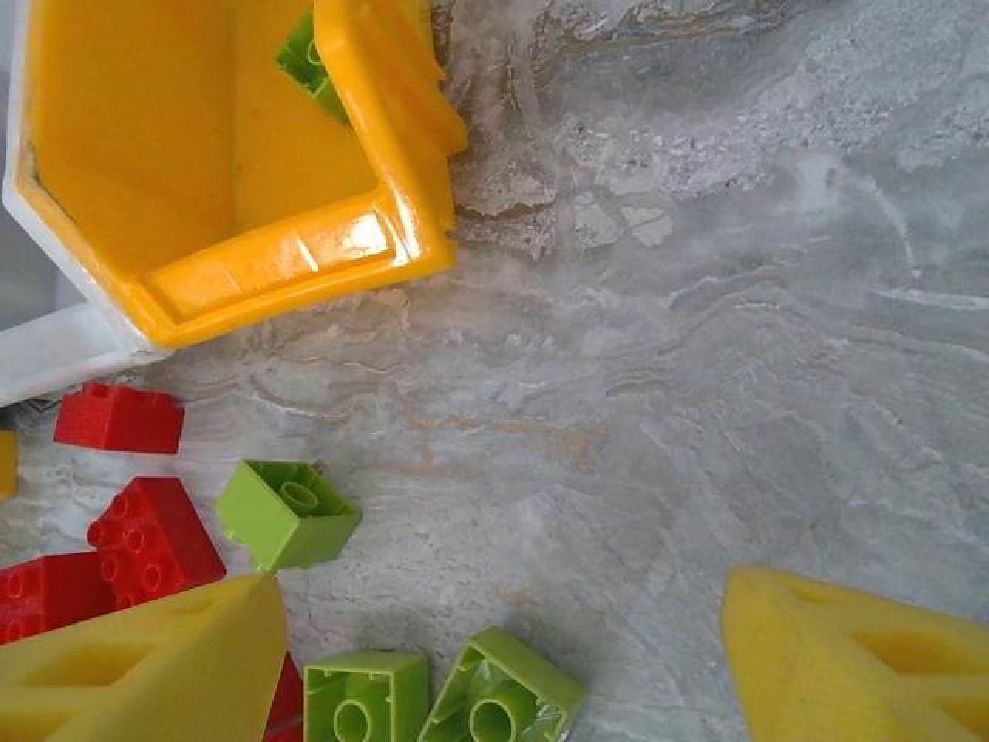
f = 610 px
Query: A puck slides from the lime green lego at column 280, row 509 horizontally toward the right border of the image. Will it go over the image's central vertical line?
Result: Yes.
Query: If you stood where the camera is, facing the same way, which way, left or right, would you turn your head to look straight at the lime green lego at column 280, row 509?
Result: Left.
